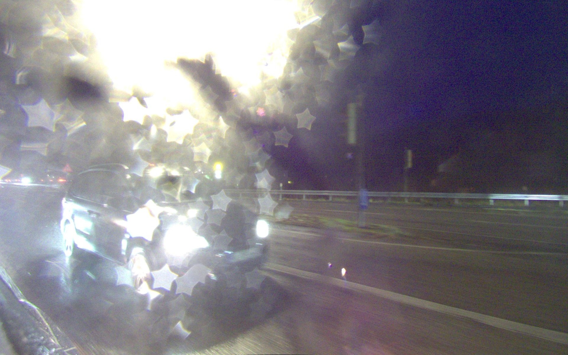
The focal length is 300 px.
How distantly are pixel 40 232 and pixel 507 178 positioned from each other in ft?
98.1

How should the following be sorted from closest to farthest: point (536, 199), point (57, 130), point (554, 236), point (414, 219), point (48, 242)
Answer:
point (48, 242), point (554, 236), point (414, 219), point (536, 199), point (57, 130)

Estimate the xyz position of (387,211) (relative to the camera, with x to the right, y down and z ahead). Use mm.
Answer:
(5116, 1596, 13987)

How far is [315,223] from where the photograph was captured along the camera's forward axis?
8.62 metres

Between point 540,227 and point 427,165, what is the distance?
56.1ft

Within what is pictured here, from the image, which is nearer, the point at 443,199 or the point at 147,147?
the point at 443,199

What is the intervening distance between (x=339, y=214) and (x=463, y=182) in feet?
49.9

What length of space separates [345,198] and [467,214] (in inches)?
376

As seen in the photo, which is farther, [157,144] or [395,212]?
[157,144]

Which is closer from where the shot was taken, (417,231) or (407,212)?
(417,231)

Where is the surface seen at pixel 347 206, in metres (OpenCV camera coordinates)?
(3.84, 1.67, 16.73)

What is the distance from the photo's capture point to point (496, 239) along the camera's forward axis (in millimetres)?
7035

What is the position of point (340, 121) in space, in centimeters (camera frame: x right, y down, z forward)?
(174, -153, 846)

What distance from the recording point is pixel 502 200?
18.3m

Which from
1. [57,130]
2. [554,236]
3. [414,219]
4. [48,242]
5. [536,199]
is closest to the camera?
[48,242]

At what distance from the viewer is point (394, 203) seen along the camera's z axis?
19.5 metres

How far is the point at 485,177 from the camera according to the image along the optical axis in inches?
834

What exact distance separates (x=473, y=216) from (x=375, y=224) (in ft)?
19.0

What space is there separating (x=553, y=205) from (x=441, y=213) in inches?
439

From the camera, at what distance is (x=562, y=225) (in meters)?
9.23

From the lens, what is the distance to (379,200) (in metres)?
21.8

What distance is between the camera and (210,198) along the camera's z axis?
207 inches

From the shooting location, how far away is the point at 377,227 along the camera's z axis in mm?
8259
